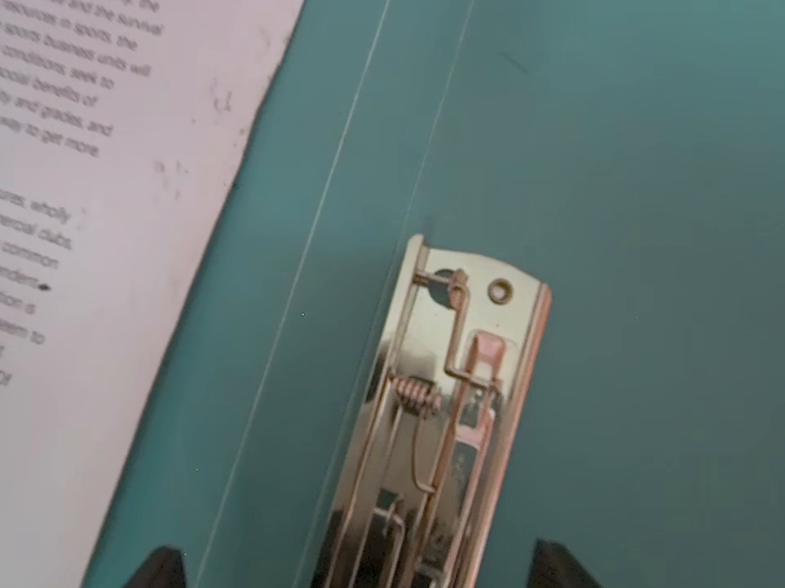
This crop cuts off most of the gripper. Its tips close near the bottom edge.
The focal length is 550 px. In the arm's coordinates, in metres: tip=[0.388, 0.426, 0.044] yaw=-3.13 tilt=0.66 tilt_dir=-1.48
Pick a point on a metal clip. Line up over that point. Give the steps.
Metal clip: at (451, 453)
Spot straight below the gripper: (349, 540)
Error right in the image ≈ 0.022 m
Error up in the image ≈ 0.017 m
Image right, in the arm's axes = (cos(yaw), sin(yaw)) = (cos(-3.13), sin(-3.13)) = (-1.000, -0.012)
Image up, in the arm's axes = (-sin(yaw), cos(yaw)) = (0.012, -1.000)
Move = error right × image right + error up × image up = 0.022 × (-1.000, -0.012) + 0.017 × (0.012, -1.000) = (-0.022, -0.017) m
Goal = tip + move = (0.388, 0.426) + (-0.022, -0.017) = (0.366, 0.409) m
Length of the move = √((-0.022)² + (-0.017)²) = 0.028 m
Already lined up (within 0.02 m)? 0.028 ≥ 0.02, so no
